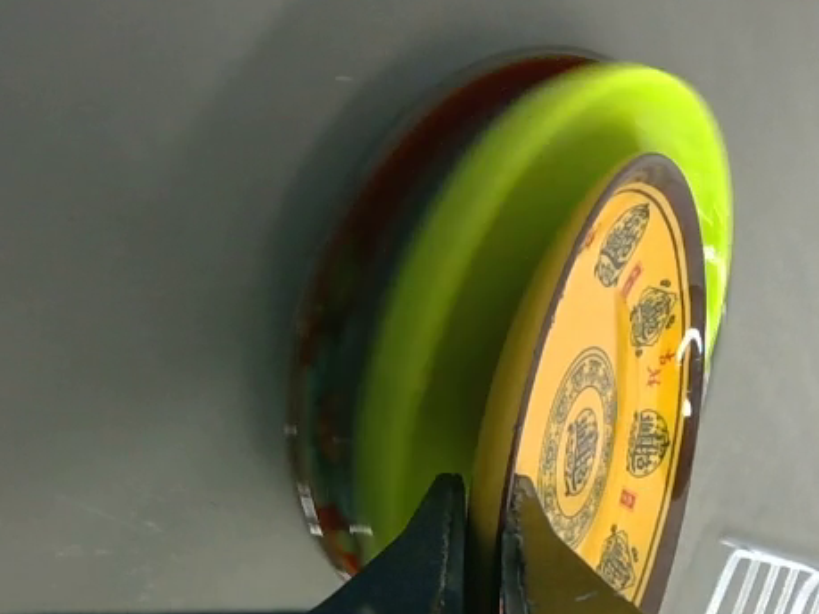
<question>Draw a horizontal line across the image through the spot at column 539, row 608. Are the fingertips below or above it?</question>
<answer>above</answer>
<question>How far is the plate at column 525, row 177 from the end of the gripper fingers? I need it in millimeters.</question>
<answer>66</answer>
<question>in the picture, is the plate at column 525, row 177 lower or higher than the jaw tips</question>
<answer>higher</answer>
